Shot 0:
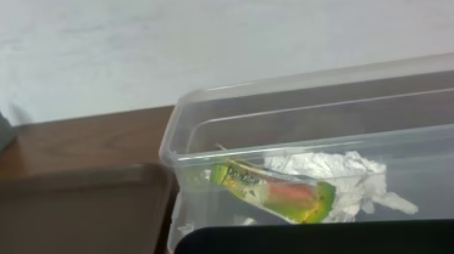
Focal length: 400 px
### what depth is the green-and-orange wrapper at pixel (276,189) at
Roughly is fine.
about 12 in

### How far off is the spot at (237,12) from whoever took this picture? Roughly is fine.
about 22 in

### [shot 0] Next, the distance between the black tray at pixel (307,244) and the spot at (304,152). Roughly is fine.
about 3 in

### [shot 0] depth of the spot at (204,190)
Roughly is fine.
about 12 in

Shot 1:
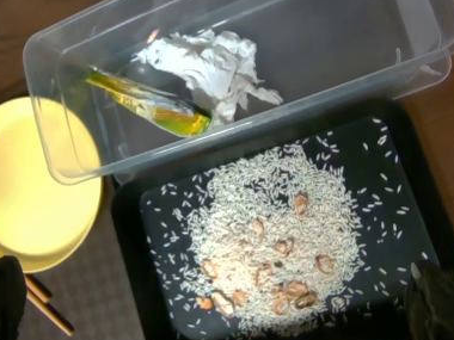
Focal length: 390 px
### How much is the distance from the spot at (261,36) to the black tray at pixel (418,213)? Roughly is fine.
about 8 in

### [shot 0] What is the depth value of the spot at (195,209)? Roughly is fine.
about 12 in

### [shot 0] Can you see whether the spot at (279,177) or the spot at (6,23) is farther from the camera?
the spot at (6,23)

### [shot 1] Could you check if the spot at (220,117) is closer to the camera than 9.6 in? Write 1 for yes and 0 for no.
0

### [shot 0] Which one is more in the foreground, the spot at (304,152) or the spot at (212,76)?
the spot at (304,152)

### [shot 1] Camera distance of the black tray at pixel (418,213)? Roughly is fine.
about 13 in

